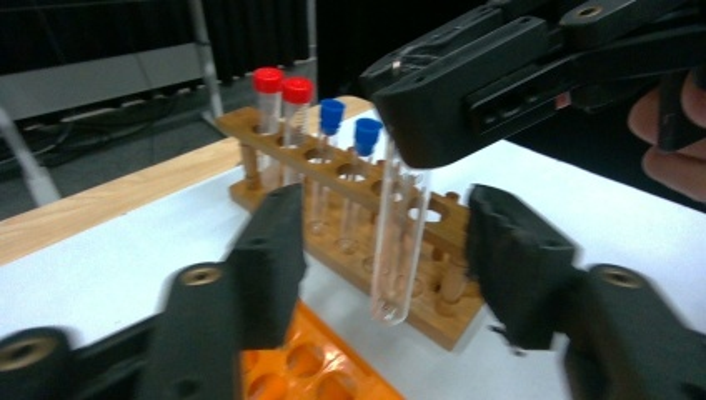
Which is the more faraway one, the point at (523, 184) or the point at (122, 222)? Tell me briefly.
The point at (523, 184) lies farther out.
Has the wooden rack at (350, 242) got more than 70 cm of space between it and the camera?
no
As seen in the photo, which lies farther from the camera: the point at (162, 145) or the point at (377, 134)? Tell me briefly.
The point at (162, 145) is the farther one.
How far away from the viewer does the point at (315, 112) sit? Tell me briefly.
It's 56.0 cm away.
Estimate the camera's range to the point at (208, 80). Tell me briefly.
About 162.0 cm.
